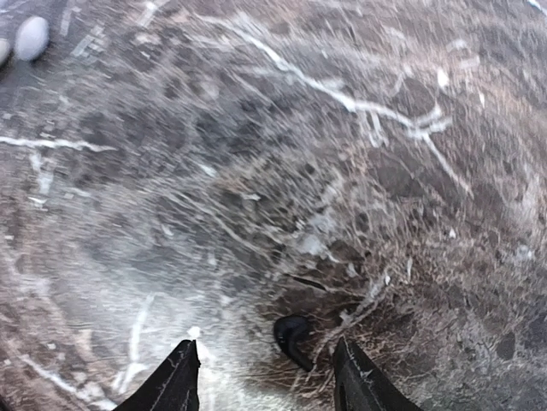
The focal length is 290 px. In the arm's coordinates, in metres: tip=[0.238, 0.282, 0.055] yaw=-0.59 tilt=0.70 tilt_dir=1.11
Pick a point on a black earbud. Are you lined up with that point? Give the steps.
Black earbud: at (291, 329)
Where the gripper would land if it went straight down: (276, 332)
Error right in the image ≈ 0.007 m
Error up in the image ≈ 0.001 m
Image right, in the arm's axes = (cos(yaw), sin(yaw)) = (cos(-0.59), sin(-0.59)) = (0.831, -0.556)
Image up, in the arm's axes = (-sin(yaw), cos(yaw)) = (0.556, 0.831)
Move = error right · image right + error up · image up = 0.007 · (0.831, -0.556) + 0.001 · (0.556, 0.831) = (0.006, -0.003) m
New position = tip + move = (0.238, 0.282) + (0.006, -0.003) = (0.244, 0.279) m
Length of the move = √(0.006² + (-0.003)²) = 0.007 m
Lined up (within 0.02 m)? 0.007 < 0.02, so yes
